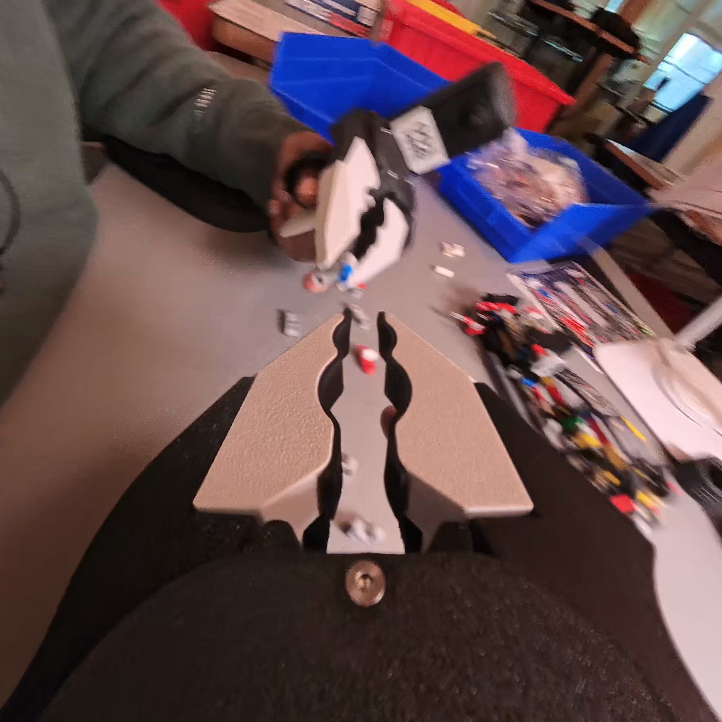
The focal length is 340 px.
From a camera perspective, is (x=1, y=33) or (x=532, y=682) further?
(x=1, y=33)

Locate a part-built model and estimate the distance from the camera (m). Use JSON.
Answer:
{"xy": [321, 281], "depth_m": 0.166}

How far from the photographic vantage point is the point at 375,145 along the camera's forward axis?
0.695 ft

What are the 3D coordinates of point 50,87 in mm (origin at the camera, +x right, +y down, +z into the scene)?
(-189, -167, 199)

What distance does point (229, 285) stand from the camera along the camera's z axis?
0.275 metres

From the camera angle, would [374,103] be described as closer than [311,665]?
No

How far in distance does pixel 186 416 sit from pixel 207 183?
0.750 ft

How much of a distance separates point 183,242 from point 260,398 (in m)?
0.258

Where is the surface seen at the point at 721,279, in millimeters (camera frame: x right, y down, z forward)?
(1467, -339, 1336)

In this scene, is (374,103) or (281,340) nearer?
(281,340)

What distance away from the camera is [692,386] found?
41.2 cm

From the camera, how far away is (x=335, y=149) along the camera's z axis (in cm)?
18.3

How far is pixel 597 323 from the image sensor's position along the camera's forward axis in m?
0.447

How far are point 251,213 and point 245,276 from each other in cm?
7.2

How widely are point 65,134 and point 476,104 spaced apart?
0.266 metres

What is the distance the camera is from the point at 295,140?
9.49 inches

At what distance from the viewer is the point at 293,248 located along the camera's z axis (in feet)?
0.841

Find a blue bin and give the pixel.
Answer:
(544, 214)

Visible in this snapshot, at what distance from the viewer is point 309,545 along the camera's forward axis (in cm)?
19.0
